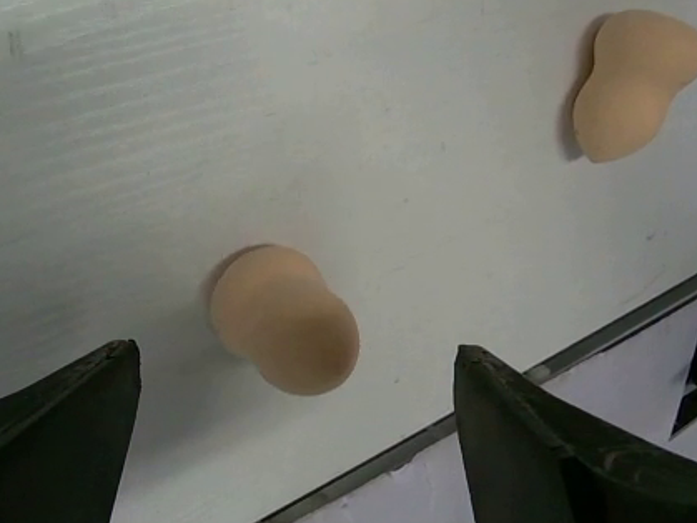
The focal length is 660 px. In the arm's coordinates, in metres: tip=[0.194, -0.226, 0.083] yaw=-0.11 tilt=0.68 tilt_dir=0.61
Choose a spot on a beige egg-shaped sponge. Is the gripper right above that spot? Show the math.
Beige egg-shaped sponge: at (280, 318)
Spot straight below the gripper: (183, 252)
Gap right in the picture: about 0.014 m
Gap up in the picture: about -0.011 m
Picture right, in the arm's axes = (cos(yaw), sin(yaw)) = (cos(-0.11), sin(-0.11)) = (0.994, -0.110)
Picture up, in the arm's axes = (-sin(yaw), cos(yaw)) = (0.110, 0.994)
Move = gap right * picture right + gap up * picture up = 0.014 * (0.994, -0.110) + (-0.011) * (0.110, 0.994) = (0.013, -0.012) m
Goal = tip + move = (0.194, -0.226) + (0.013, -0.012) = (0.207, -0.238) m
Distance to move = sqrt(0.013^2 + (-0.012)^2) = 0.018 m
Lined up (within 0.02 m)? 0.018 < 0.02, so yes
